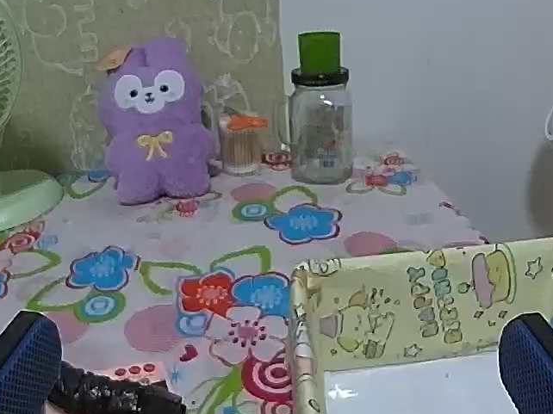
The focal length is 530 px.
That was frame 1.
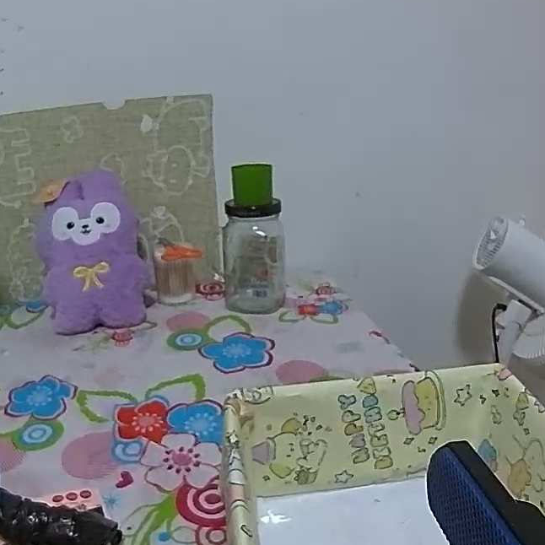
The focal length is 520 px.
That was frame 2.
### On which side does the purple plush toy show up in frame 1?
Left

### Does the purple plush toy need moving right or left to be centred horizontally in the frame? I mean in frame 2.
Right

